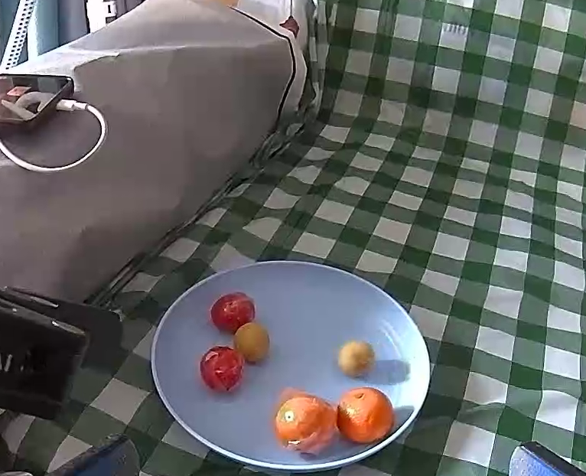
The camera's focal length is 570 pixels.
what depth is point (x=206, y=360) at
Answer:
roughly 38.1 cm
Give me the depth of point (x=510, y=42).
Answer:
roughly 64.8 cm
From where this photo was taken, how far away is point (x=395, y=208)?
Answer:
roughly 59.3 cm
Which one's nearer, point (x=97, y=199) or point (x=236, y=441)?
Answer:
point (x=236, y=441)
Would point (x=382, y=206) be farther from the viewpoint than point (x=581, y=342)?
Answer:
yes
